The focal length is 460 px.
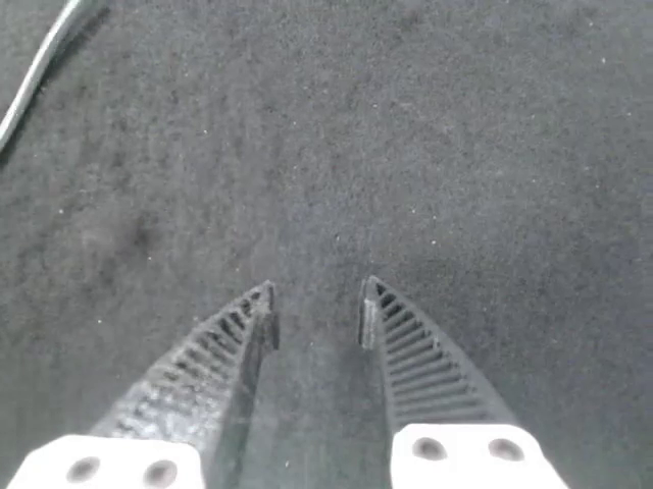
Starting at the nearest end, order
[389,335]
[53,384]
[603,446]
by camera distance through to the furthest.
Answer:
[389,335], [603,446], [53,384]

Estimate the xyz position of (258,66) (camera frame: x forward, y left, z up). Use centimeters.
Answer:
(16.5, 2.2, 6.1)

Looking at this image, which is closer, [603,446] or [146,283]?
[603,446]

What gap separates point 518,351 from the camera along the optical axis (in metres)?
0.139

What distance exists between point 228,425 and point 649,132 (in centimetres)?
15.2

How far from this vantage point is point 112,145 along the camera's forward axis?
0.166 m

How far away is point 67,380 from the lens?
15.3 centimetres

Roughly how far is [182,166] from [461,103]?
9.8 cm

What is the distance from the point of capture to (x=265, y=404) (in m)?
0.145

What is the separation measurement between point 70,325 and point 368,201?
0.108m

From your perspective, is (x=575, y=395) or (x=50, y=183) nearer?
(x=575, y=395)

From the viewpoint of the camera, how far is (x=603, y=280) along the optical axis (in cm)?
14.0

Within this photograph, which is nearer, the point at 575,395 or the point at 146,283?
the point at 575,395

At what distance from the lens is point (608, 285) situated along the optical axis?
140 mm

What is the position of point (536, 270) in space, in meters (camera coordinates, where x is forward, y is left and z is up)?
(0.143, -0.066, -0.010)

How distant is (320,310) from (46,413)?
0.315ft

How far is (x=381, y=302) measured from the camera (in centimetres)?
11.9

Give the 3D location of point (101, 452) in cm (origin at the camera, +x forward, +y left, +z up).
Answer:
(7.4, 3.5, -3.5)

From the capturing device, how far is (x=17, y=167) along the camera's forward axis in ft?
0.552

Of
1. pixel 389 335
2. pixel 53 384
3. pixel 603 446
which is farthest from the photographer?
pixel 53 384

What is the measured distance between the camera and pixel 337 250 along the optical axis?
15.1 cm

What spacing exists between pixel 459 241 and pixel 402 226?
1.8 centimetres

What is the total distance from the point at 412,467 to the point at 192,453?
1.37 inches
